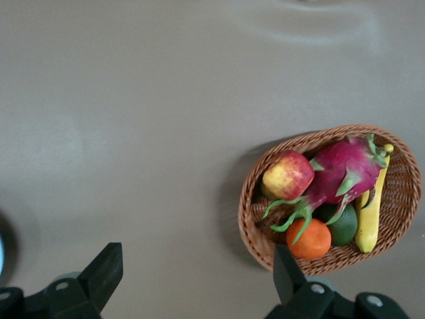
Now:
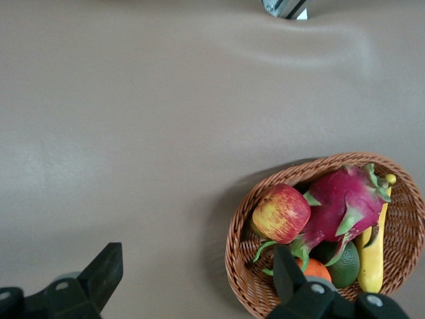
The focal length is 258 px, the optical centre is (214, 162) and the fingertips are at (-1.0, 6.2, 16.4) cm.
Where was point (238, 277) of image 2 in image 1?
[249, 231]
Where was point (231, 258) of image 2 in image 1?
[243, 215]
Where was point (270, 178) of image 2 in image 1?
[279, 146]
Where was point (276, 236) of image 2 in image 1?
[283, 193]
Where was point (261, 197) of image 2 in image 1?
[271, 162]
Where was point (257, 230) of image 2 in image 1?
[266, 191]
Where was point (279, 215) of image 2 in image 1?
[286, 175]
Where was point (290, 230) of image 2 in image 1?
[295, 188]
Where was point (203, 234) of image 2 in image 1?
[218, 196]
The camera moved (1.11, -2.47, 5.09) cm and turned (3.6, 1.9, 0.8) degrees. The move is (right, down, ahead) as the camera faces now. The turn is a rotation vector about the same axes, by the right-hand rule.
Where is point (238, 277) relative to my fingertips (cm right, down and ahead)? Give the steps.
In image 1: (249, 231)
Lens distortion: small
Without the rotation = (249, 231) rotated by (-3.6, -1.9, -0.8) degrees = (242, 248)
Parallax in y = 248 - 277 = -29 px
Pixels from centre = 248 - 162 = 86 px
Depth = (focal length * move down - pixels from centre * move ahead) / parallax = (258 * (-2.47) - 86 * 5.09) / (-29) = (-637.26 - 437.74) / (-29) = -1075 / (-29) = 37.1 cm
Right of the camera = (x - centre x) * depth / focal length = (238 - 214) * 37.1 / 258 = 3.5 cm
Down from the camera = (y - centre y) * depth / focal length = (277 - 162) * 37.1 / 258 = 16.5 cm
From the fingertips = (right, down, depth) - fingertips = (3.5, 16.5, 37.1) - (-1.0, 6.2, 16.4) = (4.5, 10.3, 20.7) cm
Would closing now pinch that exact spot? no
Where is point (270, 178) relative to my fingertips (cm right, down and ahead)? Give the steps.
In image 1: (279, 146)
Lens distortion: small
Without the rotation = (279, 146) rotated by (-3.6, -1.9, -0.8) degrees = (270, 161)
Parallax in y = 161 - 178 = -17 px
Pixels from centre = 161 - 162 = -1 px
Depth = (focal length * move down - pixels from centre * move ahead) / parallax = (258 * (-2.47) - (-1) * 5.09) / (-17) = (-637.26 - (-5.09)) / (-17) = -632.17 / (-17) = 37.2 cm
Right of the camera = (x - centre x) * depth / focal length = (270 - 214) * 37.2 / 258 = 8.1 cm
Down from the camera = (y - centre y) * depth / focal length = (178 - 162) * 37.2 / 258 = 2.3 cm
From the fingertips = (right, down, depth) - fingertips = (8.1, 2.3, 37.2) - (-1.0, 6.2, 16.4) = (9.1, -3.9, 20.8) cm
Would closing now pinch that exact spot? no
